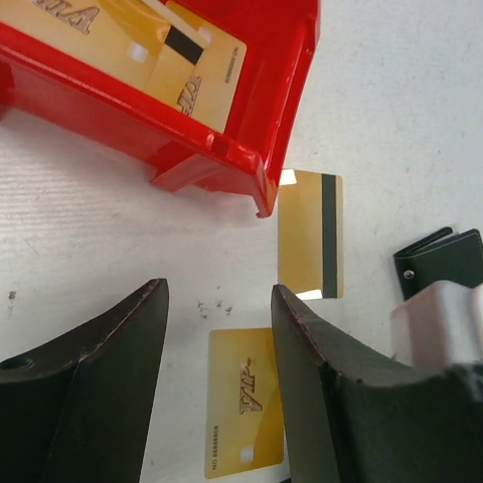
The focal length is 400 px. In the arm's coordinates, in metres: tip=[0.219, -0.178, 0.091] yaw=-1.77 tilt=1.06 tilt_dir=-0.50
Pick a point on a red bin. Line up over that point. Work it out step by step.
Red bin: at (113, 101)
Where the gripper would land: (158, 288)
Error right in the picture: about -0.041 m
Error up in the picture: about 0.063 m
Picture right, in the arm's axes = (cos(yaw), sin(yaw)) = (cos(-1.77), sin(-1.77)) = (-0.198, -0.980)
Picture up, in the arm's axes = (-sin(yaw), cos(yaw)) = (0.980, -0.198)
Move = error right * picture right + error up * picture up = -0.041 * (-0.198, -0.980) + 0.063 * (0.980, -0.198) = (0.070, 0.028) m
New position = tip + move = (0.219, -0.178) + (0.070, 0.028) = (0.289, -0.150) m
Length of the move = sqrt(0.070^2 + 0.028^2) = 0.075 m
Lined up to begin with (within 0.02 m)? 0.075 >= 0.02, so no
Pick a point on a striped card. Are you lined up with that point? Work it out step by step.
Striped card: at (304, 236)
Where the gripper would land: (158, 288)
Error right in the picture: about 0.098 m
Error up in the picture: about 0.034 m
Picture right, in the arm's axes = (cos(yaw), sin(yaw)) = (cos(-1.77), sin(-1.77)) = (-0.198, -0.980)
Picture up, in the arm's axes = (-sin(yaw), cos(yaw)) = (0.980, -0.198)
Move = error right * picture right + error up * picture up = 0.098 * (-0.198, -0.980) + 0.034 * (0.980, -0.198) = (0.014, -0.103) m
New position = tip + move = (0.219, -0.178) + (0.014, -0.103) = (0.233, -0.281) m
Length of the move = sqrt(0.014^2 + (-0.103)^2) = 0.104 m
Lined up (within 0.02 m)? 0.104 >= 0.02, so no
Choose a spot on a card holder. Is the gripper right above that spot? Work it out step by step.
Card holder: at (443, 258)
Where the gripper would land: (158, 288)
Error right in the picture: about 0.213 m
Error up in the picture: about 0.024 m
Picture right, in the arm's axes = (cos(yaw), sin(yaw)) = (cos(-1.77), sin(-1.77)) = (-0.198, -0.980)
Picture up, in the arm's axes = (-sin(yaw), cos(yaw)) = (0.980, -0.198)
Move = error right * picture right + error up * picture up = 0.213 * (-0.198, -0.980) + 0.024 * (0.980, -0.198) = (-0.019, -0.213) m
New position = tip + move = (0.219, -0.178) + (-0.019, -0.213) = (0.200, -0.391) m
Length of the move = sqrt((-0.019)^2 + (-0.213)^2) = 0.214 m
Lined up (within 0.02 m)? 0.214 >= 0.02, so no
